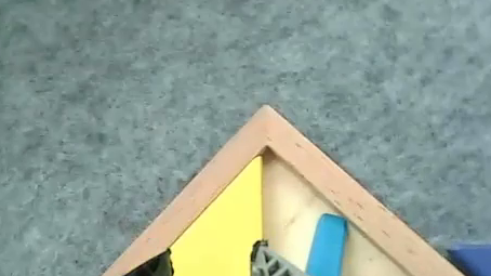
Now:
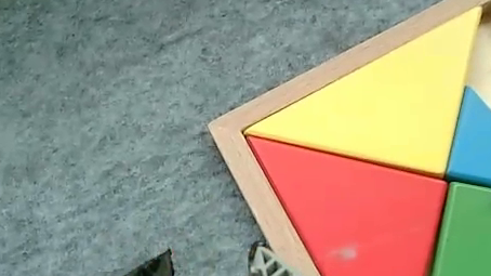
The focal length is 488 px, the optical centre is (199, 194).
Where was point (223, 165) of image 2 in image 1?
out of view
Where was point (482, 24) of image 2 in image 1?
[266, 166]
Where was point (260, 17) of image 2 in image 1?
[26, 202]
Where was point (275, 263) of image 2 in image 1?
on the gripper
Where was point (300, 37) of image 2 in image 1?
[77, 221]
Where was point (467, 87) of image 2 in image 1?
hidden
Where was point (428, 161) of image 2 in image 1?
out of view
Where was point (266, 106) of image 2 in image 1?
out of view
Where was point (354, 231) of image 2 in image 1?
out of view
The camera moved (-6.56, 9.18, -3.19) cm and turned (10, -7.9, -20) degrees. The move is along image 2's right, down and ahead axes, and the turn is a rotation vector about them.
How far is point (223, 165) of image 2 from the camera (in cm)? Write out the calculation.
Match in image 1: out of view, so can't triangulate
Depth: about 18.8 cm
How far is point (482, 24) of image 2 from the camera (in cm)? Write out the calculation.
Match in image 1: (266, 166)
Lens distortion: small
Without the rotation = (266, 166) rotated by (-10, 7.9, 20) degrees = (327, 288)
Shift in y = 288 - 24 = 264 px
Pixels from centre = 288 - 194 = 94 px
Depth = (focal length * move down - pixels from centre * move ahead) / shift = (488 * 9.18 - 94 * (-3.19)) / 264 = (4479.84 - (-299.86)) / 264 = 4779.7 / 264 = 18.1 cm
